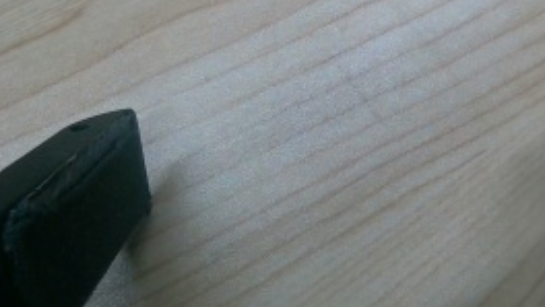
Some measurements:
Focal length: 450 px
The spot at pixel (x=449, y=200) appears at a camera distance of 9.1 cm.
The spot at pixel (x=279, y=268) appears at a camera distance of 9.1 cm.
The spot at pixel (x=65, y=23) appears at a camera distance of 11.9 cm.
The spot at pixel (x=300, y=60) appears at a camera distance of 10.7 cm.
The spot at pixel (x=143, y=277) appears at a camera distance of 9.4 cm.
The spot at pixel (x=145, y=31) appears at a camera distance of 11.5 cm.
The depth of the spot at pixel (x=228, y=229) is 9.5 cm.
The direct distance between the spot at pixel (x=143, y=277) and the spot at pixel (x=145, y=31) works out to 5.9 cm.
